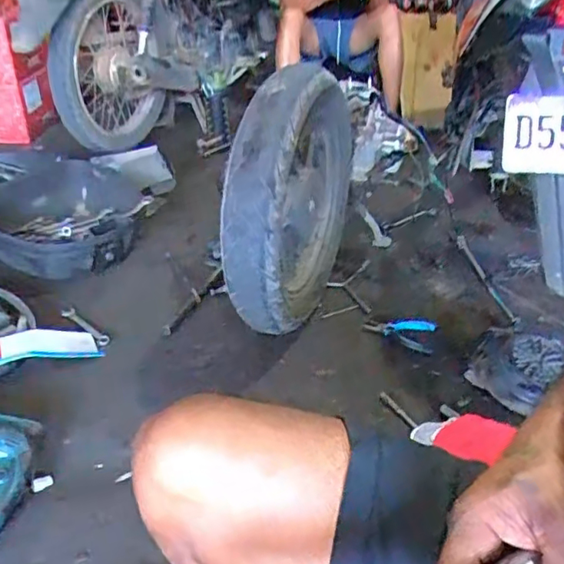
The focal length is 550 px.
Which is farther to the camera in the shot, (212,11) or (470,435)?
(212,11)

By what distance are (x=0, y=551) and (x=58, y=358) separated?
1.210 feet

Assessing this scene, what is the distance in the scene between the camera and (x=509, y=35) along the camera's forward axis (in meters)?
1.06

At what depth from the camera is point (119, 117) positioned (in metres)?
1.73

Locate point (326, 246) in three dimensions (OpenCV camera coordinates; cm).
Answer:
(10.1, -8.1, 124.5)

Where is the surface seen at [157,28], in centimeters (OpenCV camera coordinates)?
(-37.9, -77.1, 167.6)

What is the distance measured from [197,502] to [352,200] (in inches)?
39.70

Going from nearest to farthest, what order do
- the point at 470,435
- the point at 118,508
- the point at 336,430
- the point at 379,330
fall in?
1. the point at 336,430
2. the point at 118,508
3. the point at 470,435
4. the point at 379,330

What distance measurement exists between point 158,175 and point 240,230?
759mm

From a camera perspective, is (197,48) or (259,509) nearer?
(259,509)

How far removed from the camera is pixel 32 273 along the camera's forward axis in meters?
1.23

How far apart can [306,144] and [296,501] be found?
80.9cm

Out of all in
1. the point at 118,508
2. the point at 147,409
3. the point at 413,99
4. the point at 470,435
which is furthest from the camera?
the point at 413,99

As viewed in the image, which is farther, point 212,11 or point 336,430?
point 212,11

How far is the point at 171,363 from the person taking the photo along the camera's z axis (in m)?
1.08

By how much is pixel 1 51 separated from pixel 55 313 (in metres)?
0.88

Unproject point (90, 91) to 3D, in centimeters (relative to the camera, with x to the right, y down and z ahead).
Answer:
(-55.0, -54.6, 158.4)

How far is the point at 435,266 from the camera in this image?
4.546ft

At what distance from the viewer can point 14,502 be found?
0.78m

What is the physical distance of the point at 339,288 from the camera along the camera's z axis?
124.9 centimetres

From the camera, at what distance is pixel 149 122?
1856 millimetres

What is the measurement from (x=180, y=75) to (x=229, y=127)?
42.4 cm

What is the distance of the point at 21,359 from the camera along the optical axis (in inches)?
39.27
